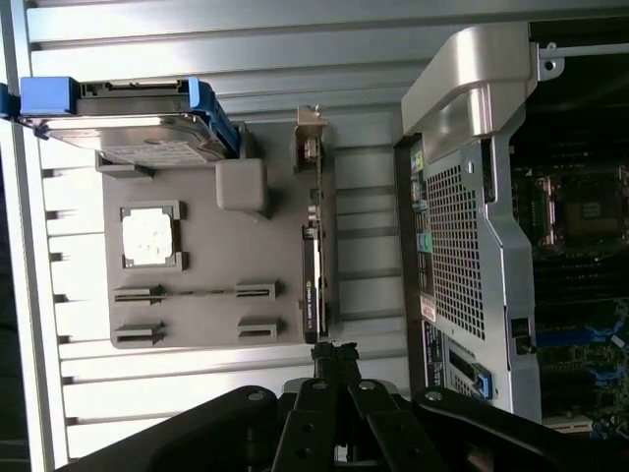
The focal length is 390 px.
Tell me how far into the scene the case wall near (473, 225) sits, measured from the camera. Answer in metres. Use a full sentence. The distance from the camera to the case wall near (473, 225) is 0.236 metres.
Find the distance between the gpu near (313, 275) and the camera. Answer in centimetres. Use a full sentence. Looking through the camera, the gpu near (313, 275) is about 29.1 centimetres away.
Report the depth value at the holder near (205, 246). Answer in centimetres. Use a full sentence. The z-distance from the camera to the holder near (205, 246) is 36.4 centimetres.
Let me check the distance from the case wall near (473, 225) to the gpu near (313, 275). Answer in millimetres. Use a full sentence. A string stretched from the case wall near (473, 225) to the gpu near (313, 275) would measure 118 millimetres.
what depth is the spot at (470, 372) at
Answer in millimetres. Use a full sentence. In camera coordinates, the spot at (470, 372) has a depth of 302 millimetres.
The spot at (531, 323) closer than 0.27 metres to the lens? yes
